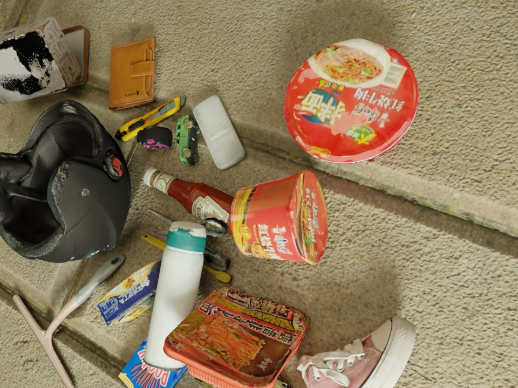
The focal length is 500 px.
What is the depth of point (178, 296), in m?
0.739
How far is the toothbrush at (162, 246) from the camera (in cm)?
85.0
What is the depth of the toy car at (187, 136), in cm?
88.0
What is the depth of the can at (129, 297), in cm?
84.4
